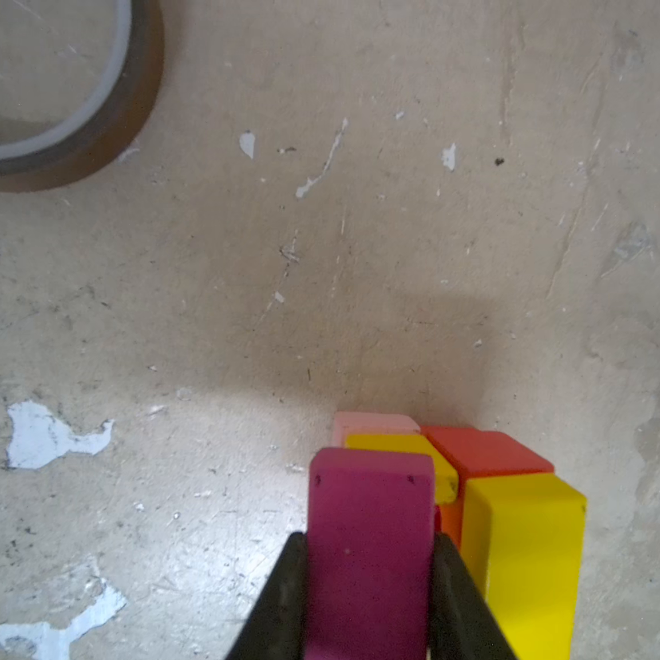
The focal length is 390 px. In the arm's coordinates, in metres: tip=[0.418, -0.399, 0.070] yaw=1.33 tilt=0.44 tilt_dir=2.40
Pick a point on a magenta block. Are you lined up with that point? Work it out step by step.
Magenta block: pixel (370, 594)
Going straight down, the gripper lands at: (365, 562)
Error right in the image ≈ -0.002 m
Error up in the image ≈ 0.004 m
Image right, in the arm's axes = (cos(yaw), sin(yaw)) = (cos(1.33), sin(1.33)) = (0.238, 0.971)
Image up, in the arm's axes = (-sin(yaw), cos(yaw)) = (-0.971, 0.238)
Move = error right · image right + error up · image up = -0.002 · (0.238, 0.971) + 0.004 · (-0.971, 0.238) = (-0.004, -0.001) m
Goal = tip + move = (0.418, -0.399) + (-0.004, -0.001) = (0.414, -0.400) m
Distance to move = √((-0.004)² + (-0.001)²) = 0.004 m
Lined up (within 0.02 m)? 0.004 < 0.02, so yes
